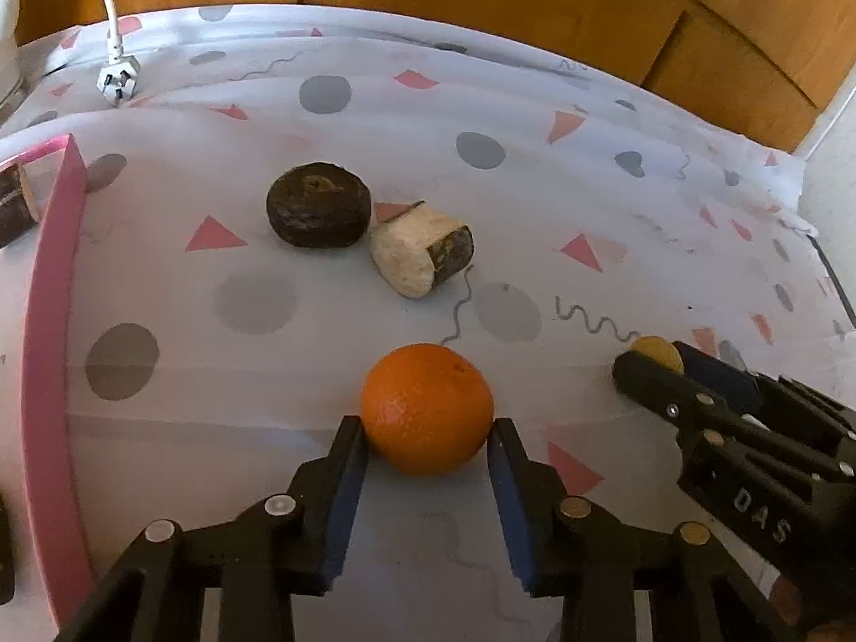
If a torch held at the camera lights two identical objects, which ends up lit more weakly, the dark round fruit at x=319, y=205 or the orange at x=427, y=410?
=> the dark round fruit
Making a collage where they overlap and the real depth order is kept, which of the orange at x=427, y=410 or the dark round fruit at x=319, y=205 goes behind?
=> the dark round fruit
